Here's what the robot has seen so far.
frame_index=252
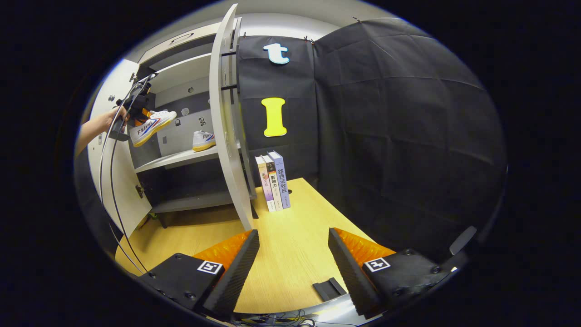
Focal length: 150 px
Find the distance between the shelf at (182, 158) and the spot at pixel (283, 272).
Approximately 50.0 centimeters
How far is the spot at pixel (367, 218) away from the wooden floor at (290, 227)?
Approximately 55.7 centimeters
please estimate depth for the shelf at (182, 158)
Approximately 39.1 centimeters
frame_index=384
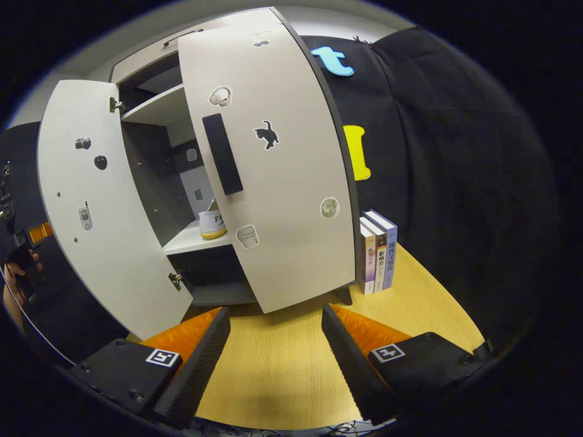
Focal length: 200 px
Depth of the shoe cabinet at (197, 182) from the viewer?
Approximately 63.4 centimeters
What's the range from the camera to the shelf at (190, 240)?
Approximately 45.3 centimeters
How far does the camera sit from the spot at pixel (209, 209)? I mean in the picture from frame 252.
Approximately 59.4 centimeters
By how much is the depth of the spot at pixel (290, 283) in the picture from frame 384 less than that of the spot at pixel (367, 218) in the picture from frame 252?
32.8 centimeters
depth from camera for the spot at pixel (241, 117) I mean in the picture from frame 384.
Approximately 29.0 centimeters
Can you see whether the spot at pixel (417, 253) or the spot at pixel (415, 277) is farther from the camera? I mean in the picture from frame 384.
The spot at pixel (417, 253)
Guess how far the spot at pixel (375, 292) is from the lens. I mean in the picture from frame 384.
Approximately 53.8 centimeters
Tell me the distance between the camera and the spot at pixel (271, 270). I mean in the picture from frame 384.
Approximately 39.5 centimeters
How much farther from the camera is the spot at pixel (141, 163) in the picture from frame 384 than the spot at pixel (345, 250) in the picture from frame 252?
31.2 centimeters
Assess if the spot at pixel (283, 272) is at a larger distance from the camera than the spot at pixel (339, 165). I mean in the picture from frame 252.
No
